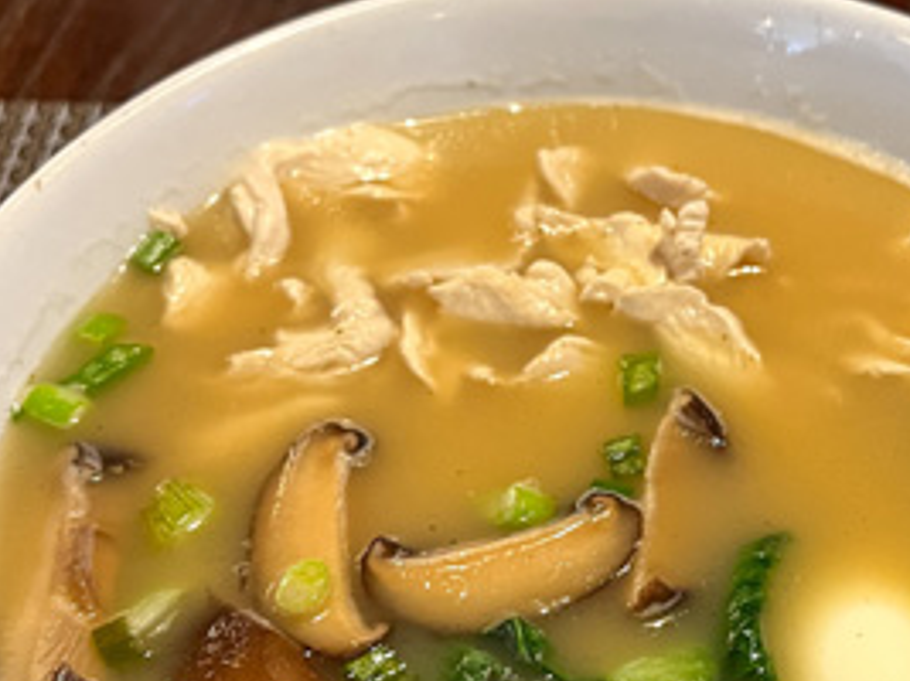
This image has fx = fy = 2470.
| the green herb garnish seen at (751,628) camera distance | 43.1 cm |
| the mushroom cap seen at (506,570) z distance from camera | 43.7 cm |
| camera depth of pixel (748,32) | 49.6 cm |
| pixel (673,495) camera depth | 45.2 cm |
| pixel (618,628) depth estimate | 43.6 cm |
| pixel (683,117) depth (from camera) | 51.1 cm |
